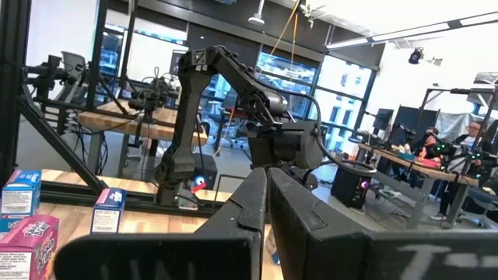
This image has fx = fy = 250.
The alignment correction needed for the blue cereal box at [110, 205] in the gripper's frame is 0.246 meters to the left and 0.202 meters down.
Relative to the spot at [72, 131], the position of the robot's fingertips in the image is lower.
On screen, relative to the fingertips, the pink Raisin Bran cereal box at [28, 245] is lower.
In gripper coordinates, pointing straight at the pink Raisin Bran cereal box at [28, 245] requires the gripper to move down.
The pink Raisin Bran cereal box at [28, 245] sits 0.352 meters from the gripper's fingertips.
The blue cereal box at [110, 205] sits 0.414 meters from the gripper's fingertips.
